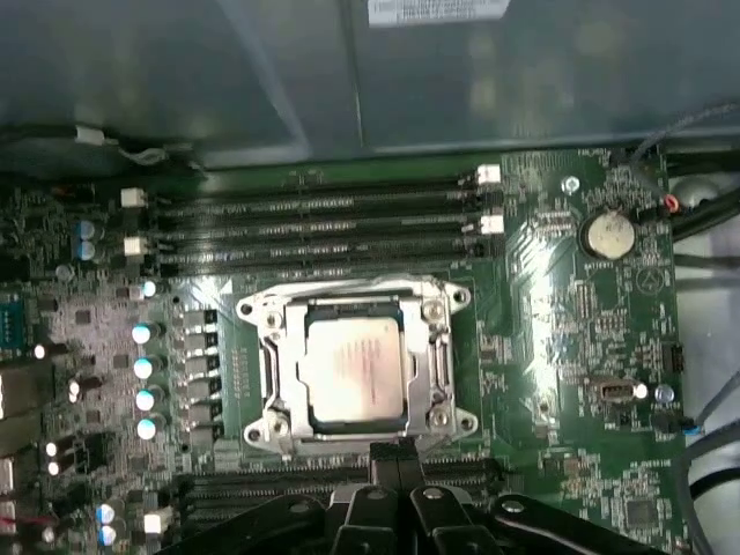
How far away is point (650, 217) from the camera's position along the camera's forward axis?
196 mm

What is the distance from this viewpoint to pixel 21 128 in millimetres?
148

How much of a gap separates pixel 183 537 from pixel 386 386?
4.23 inches

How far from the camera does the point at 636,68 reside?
133mm

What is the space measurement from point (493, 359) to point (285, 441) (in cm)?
9.8

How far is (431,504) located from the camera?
106 millimetres

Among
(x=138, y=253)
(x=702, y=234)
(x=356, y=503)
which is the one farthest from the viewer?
(x=702, y=234)

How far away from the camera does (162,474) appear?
0.204 m

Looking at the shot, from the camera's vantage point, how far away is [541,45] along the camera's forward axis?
0.116m

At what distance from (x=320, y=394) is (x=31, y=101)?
0.143 m

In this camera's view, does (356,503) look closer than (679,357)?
Yes

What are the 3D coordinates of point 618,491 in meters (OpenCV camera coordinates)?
(0.111, 0.093, 0.201)

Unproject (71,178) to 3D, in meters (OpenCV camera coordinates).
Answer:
(-0.131, -0.046, 0.200)

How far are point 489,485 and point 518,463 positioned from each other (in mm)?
18

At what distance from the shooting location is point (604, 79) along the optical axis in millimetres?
139

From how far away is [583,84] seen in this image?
0.142 metres

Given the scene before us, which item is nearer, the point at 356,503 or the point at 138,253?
the point at 356,503

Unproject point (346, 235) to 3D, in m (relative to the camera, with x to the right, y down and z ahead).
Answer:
(-0.009, -0.021, 0.202)

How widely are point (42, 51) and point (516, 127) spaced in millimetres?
153

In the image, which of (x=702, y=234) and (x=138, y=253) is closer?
(x=138, y=253)

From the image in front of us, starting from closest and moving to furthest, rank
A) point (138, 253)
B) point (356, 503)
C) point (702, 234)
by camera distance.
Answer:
point (356, 503), point (138, 253), point (702, 234)

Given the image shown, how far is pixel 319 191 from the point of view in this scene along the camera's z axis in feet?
0.662

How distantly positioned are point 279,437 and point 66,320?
4.32 inches
